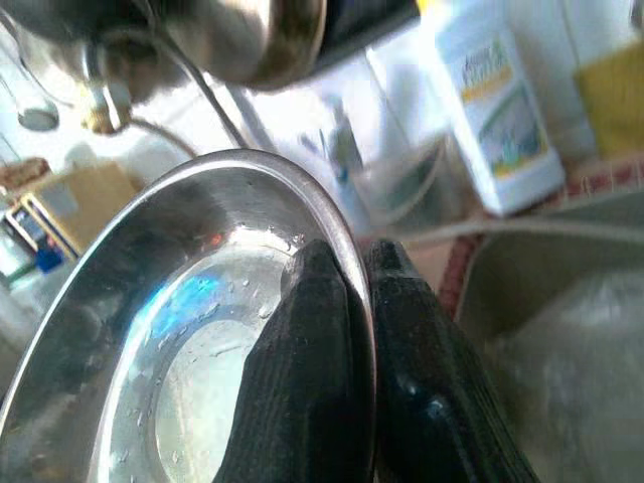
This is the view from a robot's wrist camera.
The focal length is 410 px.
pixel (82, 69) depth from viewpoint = 444 millimetres
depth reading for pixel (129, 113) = 433 millimetres
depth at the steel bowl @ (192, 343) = 167 millimetres
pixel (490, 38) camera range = 338 millimetres
